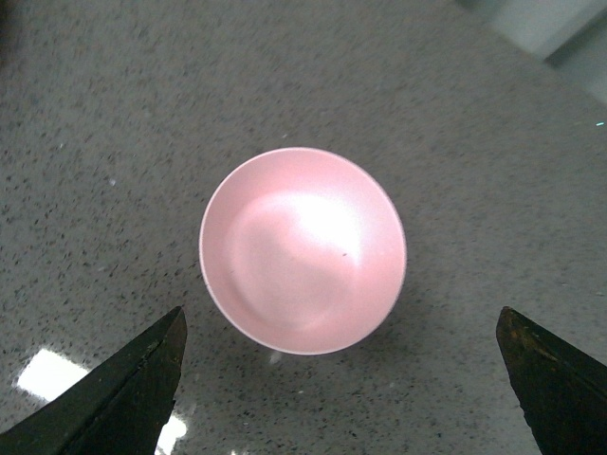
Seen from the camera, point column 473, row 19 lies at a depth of 37 centimeters.
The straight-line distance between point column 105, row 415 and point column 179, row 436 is 18 centimeters.
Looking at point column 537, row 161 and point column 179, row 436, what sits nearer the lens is point column 179, row 436.
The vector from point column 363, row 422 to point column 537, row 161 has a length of 27 centimeters.
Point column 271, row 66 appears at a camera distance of 30 centimeters.
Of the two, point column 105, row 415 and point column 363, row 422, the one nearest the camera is point column 105, row 415.
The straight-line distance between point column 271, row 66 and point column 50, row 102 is 16 centimeters.
